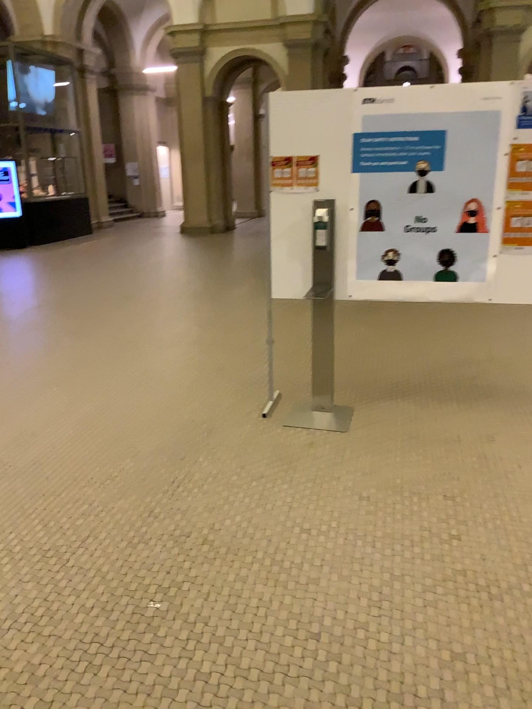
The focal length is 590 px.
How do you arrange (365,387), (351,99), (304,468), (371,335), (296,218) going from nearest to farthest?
(304,468) → (351,99) → (296,218) → (365,387) → (371,335)

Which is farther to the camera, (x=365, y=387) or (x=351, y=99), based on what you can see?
(x=365, y=387)

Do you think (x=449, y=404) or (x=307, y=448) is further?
(x=449, y=404)

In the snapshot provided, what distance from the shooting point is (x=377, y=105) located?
3.28 meters

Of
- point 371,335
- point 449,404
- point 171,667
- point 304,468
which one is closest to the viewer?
point 171,667

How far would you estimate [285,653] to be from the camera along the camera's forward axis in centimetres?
191

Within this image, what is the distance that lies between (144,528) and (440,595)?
1252 mm

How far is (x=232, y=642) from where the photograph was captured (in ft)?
6.41

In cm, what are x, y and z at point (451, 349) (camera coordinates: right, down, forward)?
(148, 2, 467)

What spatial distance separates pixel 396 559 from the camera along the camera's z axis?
235cm

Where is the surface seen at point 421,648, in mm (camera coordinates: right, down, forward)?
(510, 984, 1917)

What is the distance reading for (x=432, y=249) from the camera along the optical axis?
342 centimetres

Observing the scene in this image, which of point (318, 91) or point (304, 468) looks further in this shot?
point (318, 91)

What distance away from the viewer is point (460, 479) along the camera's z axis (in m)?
2.94

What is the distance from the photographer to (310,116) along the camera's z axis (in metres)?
3.36

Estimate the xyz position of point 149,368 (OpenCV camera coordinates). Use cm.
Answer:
(-90, 17, 459)

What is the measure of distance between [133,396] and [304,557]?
209cm

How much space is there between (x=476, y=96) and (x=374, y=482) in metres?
2.11

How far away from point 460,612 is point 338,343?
295cm

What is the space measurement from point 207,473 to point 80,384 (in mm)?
1678

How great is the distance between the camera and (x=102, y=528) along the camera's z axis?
2.58m

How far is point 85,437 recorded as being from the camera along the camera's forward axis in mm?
3465

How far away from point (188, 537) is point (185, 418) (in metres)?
1.26
